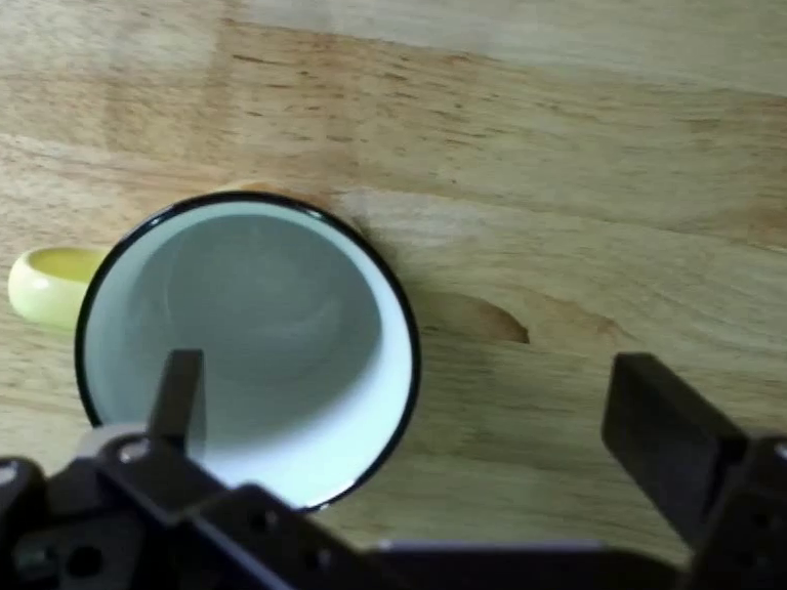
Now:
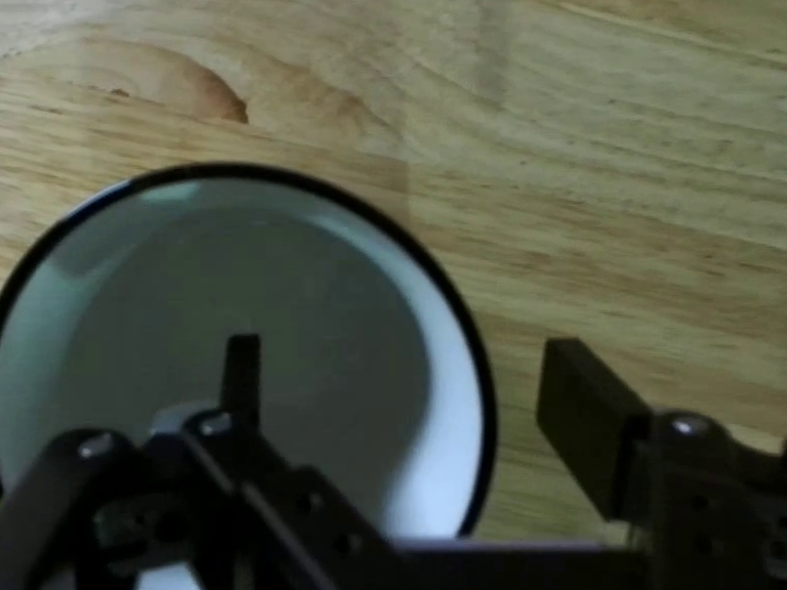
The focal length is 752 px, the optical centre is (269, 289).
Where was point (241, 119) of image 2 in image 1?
[524, 340]
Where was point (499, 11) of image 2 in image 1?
[719, 254]
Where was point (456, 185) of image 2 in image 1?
[686, 375]
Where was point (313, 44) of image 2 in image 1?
[578, 285]
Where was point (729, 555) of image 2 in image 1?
on the gripper
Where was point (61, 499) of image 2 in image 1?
on the gripper
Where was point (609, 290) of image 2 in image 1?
out of view
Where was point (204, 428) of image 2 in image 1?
on the gripper
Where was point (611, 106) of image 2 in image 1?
out of view
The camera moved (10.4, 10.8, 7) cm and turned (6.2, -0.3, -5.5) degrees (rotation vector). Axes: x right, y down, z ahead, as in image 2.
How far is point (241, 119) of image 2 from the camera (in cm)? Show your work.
In image 1: (524, 340)
Lens distortion: small
With the camera's turn undone = (524, 340) rotated by (-6.2, 0.3, 5.5) degrees = (522, 448)
Disparity in y = 448 - 119 = 329 px
Pixels from centre = 448 - 289 = 159 px
Depth = (focal length · move down - pixels from centre · move ahead) / disparity = (752 · 10.8 - 159 · 7) / 329 = (8121.6 - 1113) / 329 = 7008.6 / 329 = 21.3 cm
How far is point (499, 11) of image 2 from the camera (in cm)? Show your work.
In image 1: (719, 254)
Lens distortion: small
With the camera's turn undone = (719, 254) rotated by (-6.2, 0.3, 5.5) degrees = (724, 379)
Disparity in y = 379 - 11 = 368 px
Pixels from centre = 379 - 289 = 90 px
Depth = (focal length · move down - pixels from centre · move ahead) / disparity = (752 · 10.8 - 90 · 7) / 368 = (8121.6 - 630) / 368 = 7491.6 / 368 = 20.4 cm
